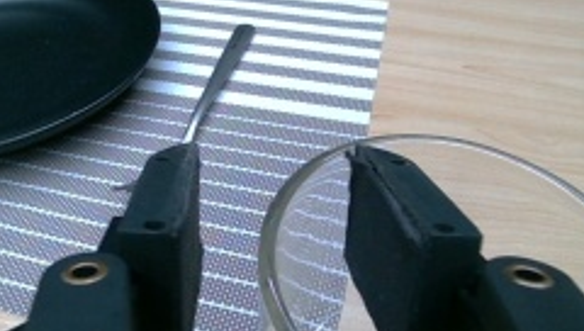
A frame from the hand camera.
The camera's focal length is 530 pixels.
| the spot at pixel (x=86, y=317) observed depth | 6 cm |
| depth difference (the striped grey placemat at (x=290, y=40) farther than the spot at pixel (x=220, y=315)) | 15 cm |
| closer one (the spot at pixel (x=436, y=212), the spot at pixel (x=91, y=152)) | the spot at pixel (x=436, y=212) |
| Euclidean distance the striped grey placemat at (x=290, y=40) to the spot at pixel (x=271, y=6) | 5 cm |
| closer to camera (the spot at pixel (x=271, y=6) vs the spot at pixel (x=93, y=298)) | the spot at pixel (x=93, y=298) |
